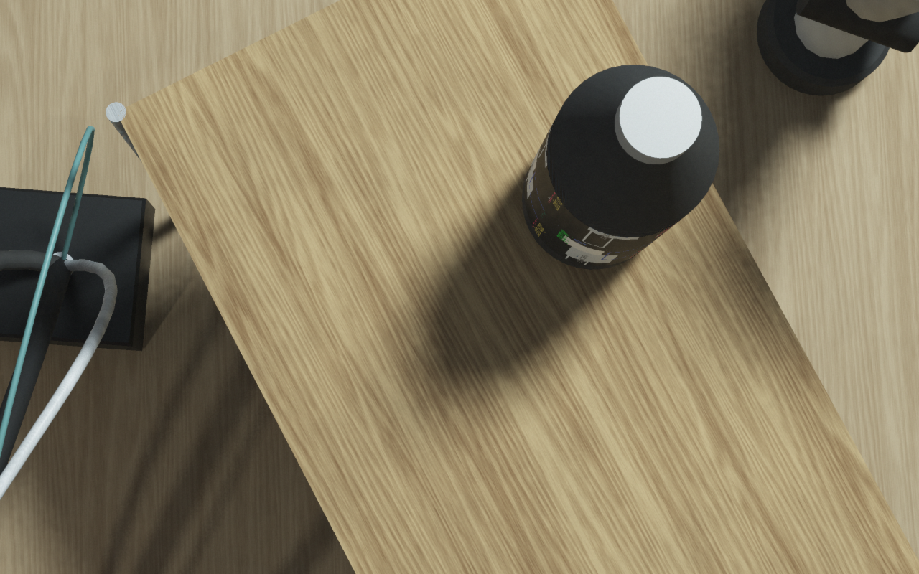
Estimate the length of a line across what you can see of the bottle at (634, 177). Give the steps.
Physical size ≈ 6.4 cm
Edge pixels: (548, 132), (693, 208)
Size in the image = √((693 - 548)² + (208 - 132)²) = 164 px
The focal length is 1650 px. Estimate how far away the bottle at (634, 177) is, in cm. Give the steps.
Distance from the camera = focal length × physical size / size in the image = 1650 × 6.4 / 164 = 64.4 cm
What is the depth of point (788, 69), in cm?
108.8
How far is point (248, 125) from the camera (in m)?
0.781
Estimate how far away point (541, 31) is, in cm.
79.3
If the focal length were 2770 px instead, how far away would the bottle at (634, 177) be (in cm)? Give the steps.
Distance from the camera = focal length × physical size / size in the image = 2770 × 6.4 / 164 = 108.1 cm
